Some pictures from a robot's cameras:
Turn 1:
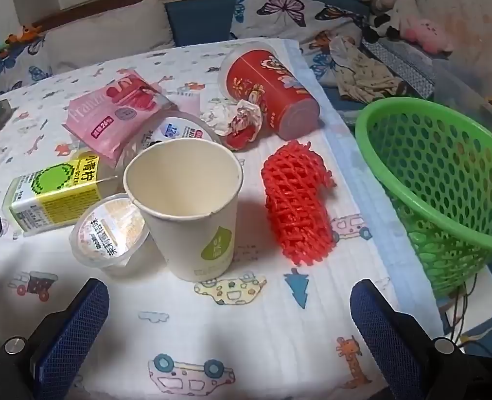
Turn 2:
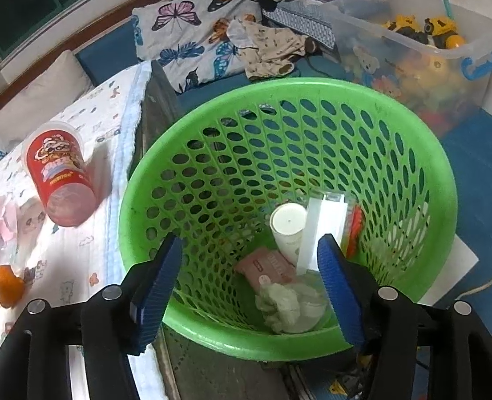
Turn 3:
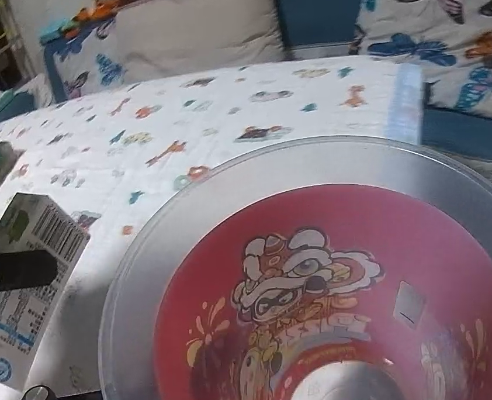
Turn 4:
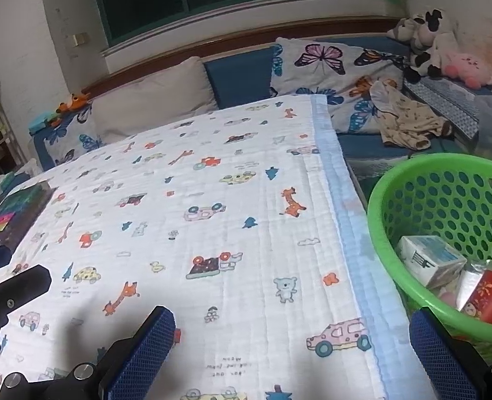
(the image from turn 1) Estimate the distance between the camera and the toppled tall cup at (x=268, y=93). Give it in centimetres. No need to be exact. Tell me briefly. Approximately 31 centimetres.
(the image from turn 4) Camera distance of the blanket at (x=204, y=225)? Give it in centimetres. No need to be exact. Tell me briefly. That's 34 centimetres.
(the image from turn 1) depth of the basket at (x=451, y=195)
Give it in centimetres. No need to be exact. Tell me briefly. Close to 42 centimetres.
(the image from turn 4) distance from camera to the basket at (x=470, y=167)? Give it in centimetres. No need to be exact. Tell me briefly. Somewhere near 30 centimetres.
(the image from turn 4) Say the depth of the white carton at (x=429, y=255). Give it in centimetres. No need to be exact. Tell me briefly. I'd estimate 29 centimetres.
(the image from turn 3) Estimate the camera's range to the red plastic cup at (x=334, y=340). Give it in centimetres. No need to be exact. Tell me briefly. The depth is 10 centimetres.
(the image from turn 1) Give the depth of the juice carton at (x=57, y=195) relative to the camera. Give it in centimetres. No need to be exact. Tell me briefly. Close to 23 centimetres.
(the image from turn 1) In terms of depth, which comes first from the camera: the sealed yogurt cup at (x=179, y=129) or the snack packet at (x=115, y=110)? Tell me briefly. It's the snack packet.
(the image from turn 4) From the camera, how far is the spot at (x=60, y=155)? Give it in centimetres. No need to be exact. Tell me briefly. About 141 centimetres from the camera.
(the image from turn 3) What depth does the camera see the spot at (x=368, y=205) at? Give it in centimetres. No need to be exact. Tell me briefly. Roughly 8 centimetres from the viewpoint.
